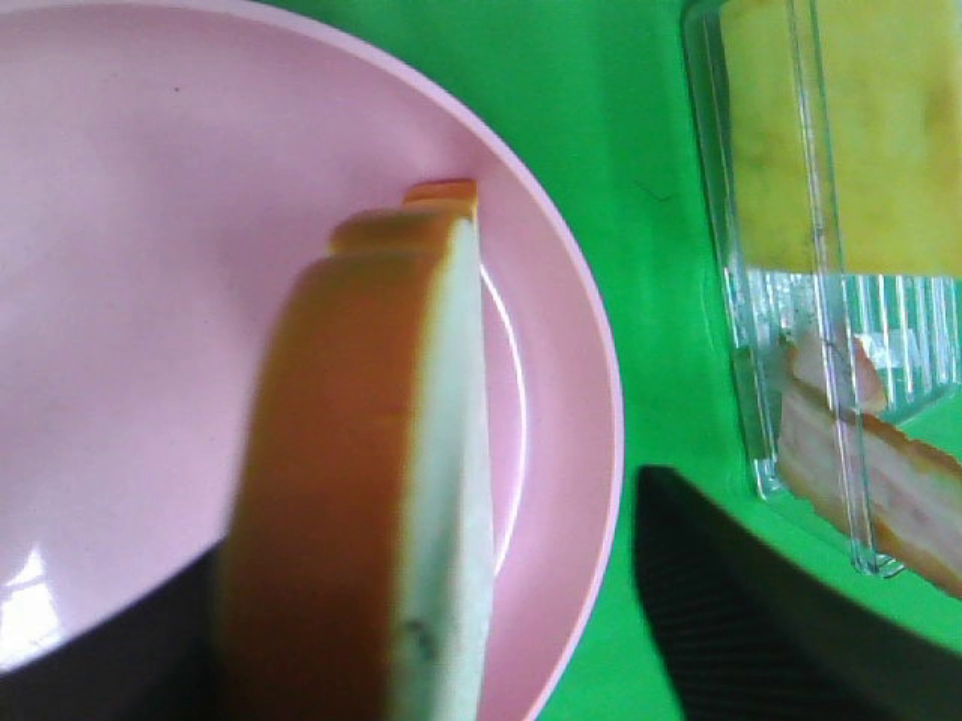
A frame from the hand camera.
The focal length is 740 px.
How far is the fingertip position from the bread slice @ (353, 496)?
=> The gap is 2.4 inches.
